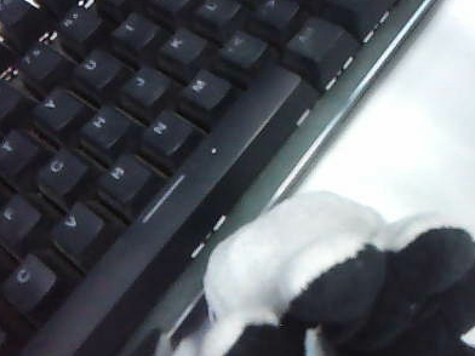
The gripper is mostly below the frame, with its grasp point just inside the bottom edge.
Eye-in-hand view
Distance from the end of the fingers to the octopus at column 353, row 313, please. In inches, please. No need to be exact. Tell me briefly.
1in, roughly.
